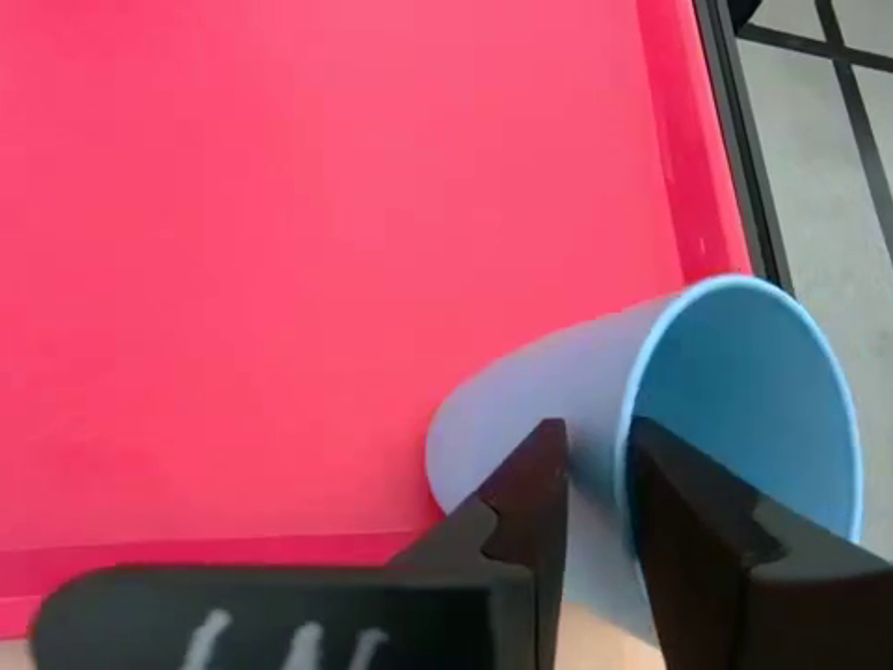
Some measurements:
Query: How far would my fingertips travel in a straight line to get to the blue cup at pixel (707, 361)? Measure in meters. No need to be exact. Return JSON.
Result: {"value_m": 0.05}
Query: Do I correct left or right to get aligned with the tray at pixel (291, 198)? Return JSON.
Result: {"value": "left"}
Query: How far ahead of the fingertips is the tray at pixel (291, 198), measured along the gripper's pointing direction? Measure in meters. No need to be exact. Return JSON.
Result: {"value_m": 0.13}
